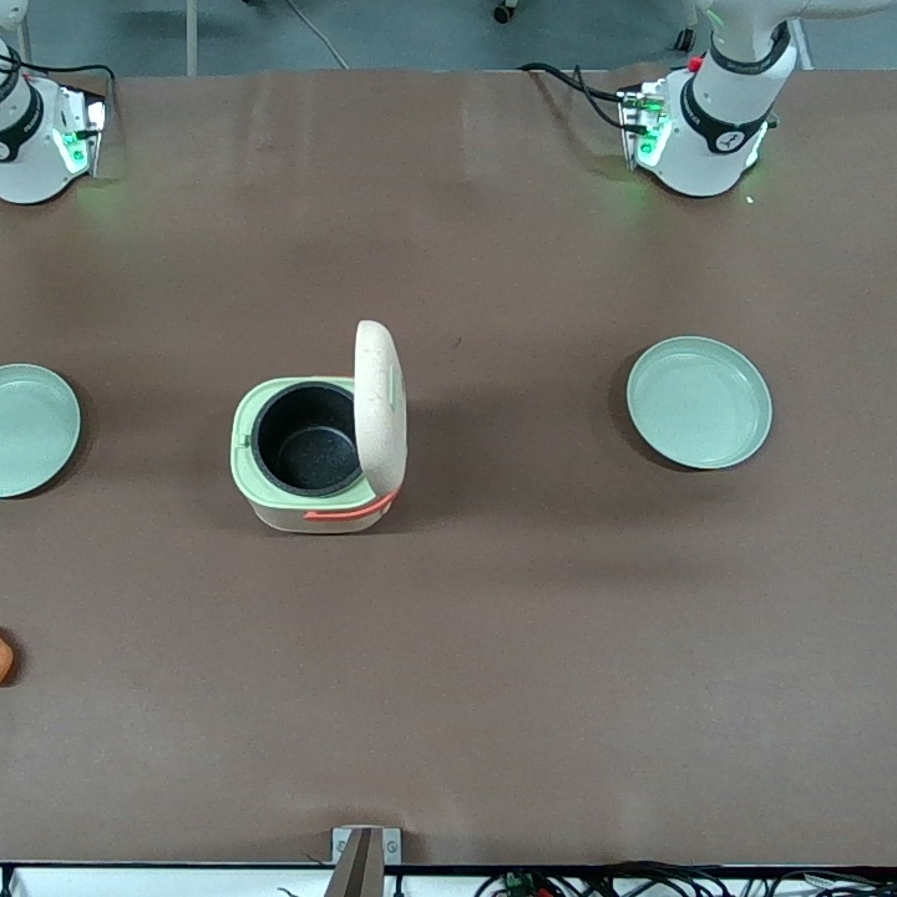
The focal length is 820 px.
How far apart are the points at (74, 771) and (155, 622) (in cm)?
19.8
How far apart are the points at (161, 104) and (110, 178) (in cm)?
16.2
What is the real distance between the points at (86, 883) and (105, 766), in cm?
12.9
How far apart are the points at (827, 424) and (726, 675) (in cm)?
39.0
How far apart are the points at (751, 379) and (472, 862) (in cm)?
73.6
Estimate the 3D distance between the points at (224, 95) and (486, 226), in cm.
49.3
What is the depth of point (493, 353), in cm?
118.5
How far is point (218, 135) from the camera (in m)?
1.337
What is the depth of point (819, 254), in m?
1.235
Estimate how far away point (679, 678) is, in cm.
101.7
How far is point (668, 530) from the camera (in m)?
1.085
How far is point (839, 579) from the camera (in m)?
1.062
